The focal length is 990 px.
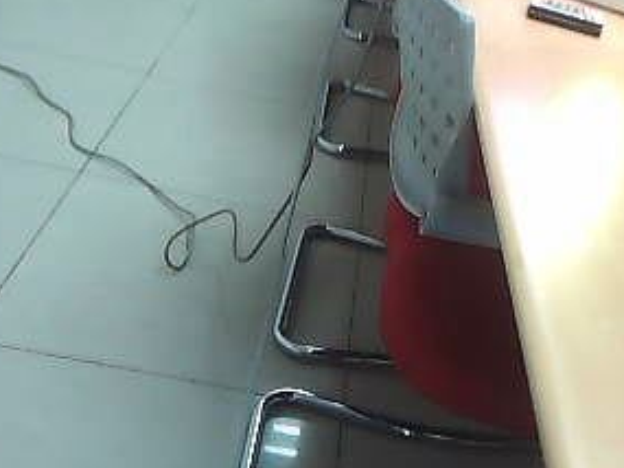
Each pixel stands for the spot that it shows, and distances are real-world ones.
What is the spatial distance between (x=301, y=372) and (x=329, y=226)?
0.495m

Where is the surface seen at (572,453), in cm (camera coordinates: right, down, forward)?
(11.6, 9.8, 43.8)

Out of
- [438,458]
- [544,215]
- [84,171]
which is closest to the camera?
[544,215]

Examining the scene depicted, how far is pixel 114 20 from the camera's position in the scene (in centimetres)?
297.4

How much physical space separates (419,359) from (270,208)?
112.3 centimetres

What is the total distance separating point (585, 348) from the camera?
0.514 metres

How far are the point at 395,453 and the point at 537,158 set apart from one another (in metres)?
0.907

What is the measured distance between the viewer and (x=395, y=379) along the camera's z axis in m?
1.687

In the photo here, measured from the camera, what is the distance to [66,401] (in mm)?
1538

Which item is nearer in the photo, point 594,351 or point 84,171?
point 594,351

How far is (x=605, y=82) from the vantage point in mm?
932

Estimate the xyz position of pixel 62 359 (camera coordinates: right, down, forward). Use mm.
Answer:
(-397, 200, 1617)

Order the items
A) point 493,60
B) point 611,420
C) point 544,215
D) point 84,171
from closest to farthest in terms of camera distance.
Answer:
point 611,420 → point 544,215 → point 493,60 → point 84,171

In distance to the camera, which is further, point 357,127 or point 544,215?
point 357,127

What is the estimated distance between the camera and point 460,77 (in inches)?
32.58

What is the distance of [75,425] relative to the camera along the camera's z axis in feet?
4.922

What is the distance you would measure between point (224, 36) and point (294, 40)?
22.2cm

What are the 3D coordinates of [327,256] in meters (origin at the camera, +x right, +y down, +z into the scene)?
(0.032, 0.047, 2.019)

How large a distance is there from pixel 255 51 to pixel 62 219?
3.770 ft

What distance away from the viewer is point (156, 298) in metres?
1.796

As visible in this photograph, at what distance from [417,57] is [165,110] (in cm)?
162.8

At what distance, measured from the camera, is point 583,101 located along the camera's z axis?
2.843 ft

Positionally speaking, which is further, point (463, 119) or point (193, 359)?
point (193, 359)
